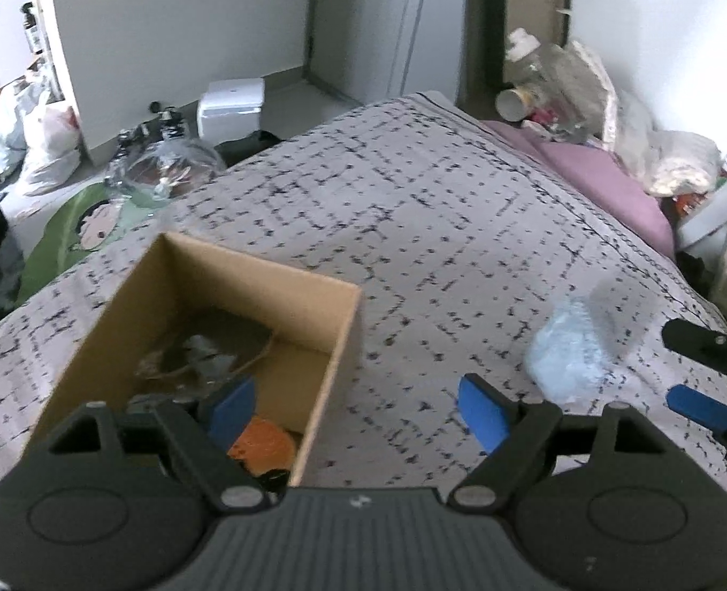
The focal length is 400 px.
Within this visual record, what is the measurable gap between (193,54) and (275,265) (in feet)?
3.919

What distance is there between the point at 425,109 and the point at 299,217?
0.911 ft

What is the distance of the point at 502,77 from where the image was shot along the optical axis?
59.5 cm

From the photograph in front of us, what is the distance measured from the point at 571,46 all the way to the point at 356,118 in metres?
0.386

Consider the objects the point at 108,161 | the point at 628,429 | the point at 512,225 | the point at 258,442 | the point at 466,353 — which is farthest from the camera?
the point at 108,161

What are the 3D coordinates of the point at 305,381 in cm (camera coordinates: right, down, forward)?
(-4.3, 6.4, 29.0)

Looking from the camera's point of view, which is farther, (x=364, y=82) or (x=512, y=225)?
(x=364, y=82)

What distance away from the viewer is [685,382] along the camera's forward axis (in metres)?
0.316

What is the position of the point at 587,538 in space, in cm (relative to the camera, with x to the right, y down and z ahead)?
(3.4, 3.7, 4.6)

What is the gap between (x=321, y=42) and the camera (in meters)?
1.278

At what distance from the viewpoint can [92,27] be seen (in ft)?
2.344

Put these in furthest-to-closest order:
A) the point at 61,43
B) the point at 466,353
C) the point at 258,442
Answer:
the point at 61,43 → the point at 466,353 → the point at 258,442

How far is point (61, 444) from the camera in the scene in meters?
0.066

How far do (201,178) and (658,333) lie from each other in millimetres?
1026

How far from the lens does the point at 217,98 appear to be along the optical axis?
3.500 feet

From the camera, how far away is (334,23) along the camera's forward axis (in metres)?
1.183

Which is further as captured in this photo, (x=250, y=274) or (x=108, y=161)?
(x=108, y=161)

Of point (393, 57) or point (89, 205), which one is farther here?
point (393, 57)

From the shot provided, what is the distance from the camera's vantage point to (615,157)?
0.517m

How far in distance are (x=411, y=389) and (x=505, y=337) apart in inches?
3.94

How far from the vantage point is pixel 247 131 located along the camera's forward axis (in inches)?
43.04

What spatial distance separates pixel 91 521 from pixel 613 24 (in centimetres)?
104.2

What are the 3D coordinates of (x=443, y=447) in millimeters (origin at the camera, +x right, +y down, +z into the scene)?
(58, 111, 274)
